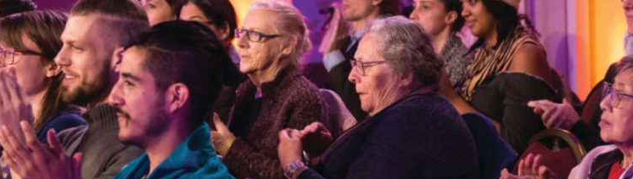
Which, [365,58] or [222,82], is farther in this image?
[365,58]

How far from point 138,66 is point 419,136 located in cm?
80

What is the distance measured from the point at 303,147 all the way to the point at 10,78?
3.99 feet

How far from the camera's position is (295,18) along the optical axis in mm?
3889

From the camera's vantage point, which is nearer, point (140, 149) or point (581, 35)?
point (140, 149)

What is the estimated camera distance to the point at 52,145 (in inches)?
88.4

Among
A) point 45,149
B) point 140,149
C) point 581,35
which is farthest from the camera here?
point 581,35

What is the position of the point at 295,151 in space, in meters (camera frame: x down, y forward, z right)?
(0.15, 3.06, -0.05)

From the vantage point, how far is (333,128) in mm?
3709

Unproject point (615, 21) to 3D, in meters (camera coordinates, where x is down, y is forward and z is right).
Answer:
(-0.33, 5.91, 1.44)

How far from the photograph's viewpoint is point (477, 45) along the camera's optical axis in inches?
191

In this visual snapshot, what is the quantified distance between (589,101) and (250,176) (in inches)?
42.8

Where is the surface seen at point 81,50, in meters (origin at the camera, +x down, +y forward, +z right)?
(-0.09, 2.93, -0.53)

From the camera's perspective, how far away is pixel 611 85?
8.44 ft

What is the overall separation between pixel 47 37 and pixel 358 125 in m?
0.79

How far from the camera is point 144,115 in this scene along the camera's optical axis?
2.29m

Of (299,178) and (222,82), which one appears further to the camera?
(299,178)

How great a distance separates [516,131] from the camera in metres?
3.92

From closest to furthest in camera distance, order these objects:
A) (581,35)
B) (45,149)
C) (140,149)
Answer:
1. (45,149)
2. (140,149)
3. (581,35)

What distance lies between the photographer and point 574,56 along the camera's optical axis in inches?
236

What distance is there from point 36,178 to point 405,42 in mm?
1163

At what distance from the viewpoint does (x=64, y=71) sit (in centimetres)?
304

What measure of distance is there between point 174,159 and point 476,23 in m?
2.45
